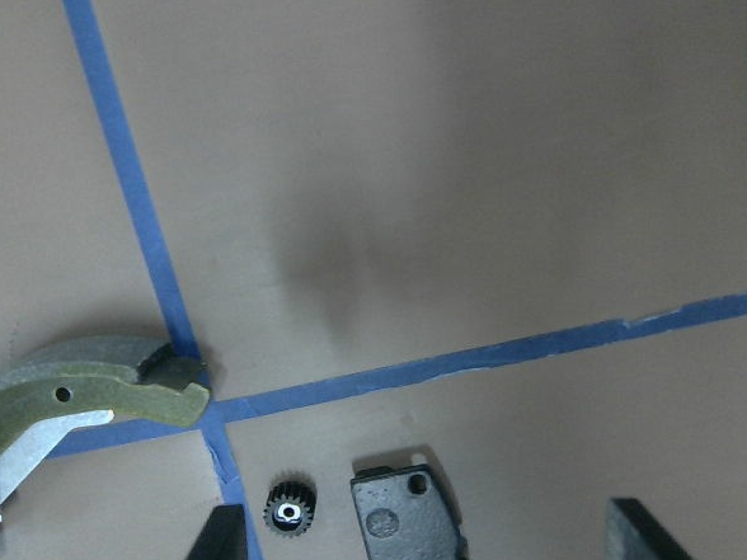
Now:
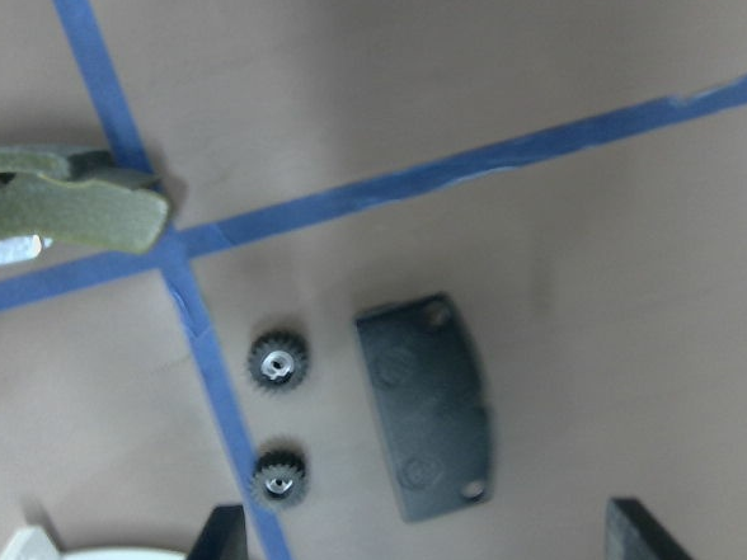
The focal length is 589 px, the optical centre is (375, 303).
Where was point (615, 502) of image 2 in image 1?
on the gripper
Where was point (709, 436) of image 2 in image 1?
out of view
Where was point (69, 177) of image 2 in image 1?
moved
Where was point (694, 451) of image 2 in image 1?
out of view
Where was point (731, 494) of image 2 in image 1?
out of view
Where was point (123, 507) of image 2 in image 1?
out of view
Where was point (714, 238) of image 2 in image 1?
out of view
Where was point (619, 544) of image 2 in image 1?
on the gripper
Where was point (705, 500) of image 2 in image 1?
out of view
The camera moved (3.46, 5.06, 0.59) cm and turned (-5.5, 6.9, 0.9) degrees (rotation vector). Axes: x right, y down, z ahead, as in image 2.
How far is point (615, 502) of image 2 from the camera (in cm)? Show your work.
Same point in image 1: it moves with the camera, so can't triangulate
Depth by eye ≈ 14.0 cm
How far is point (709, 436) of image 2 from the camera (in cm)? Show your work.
Same point in image 1: out of view, so can't triangulate
Depth by eye ≈ 26.7 cm
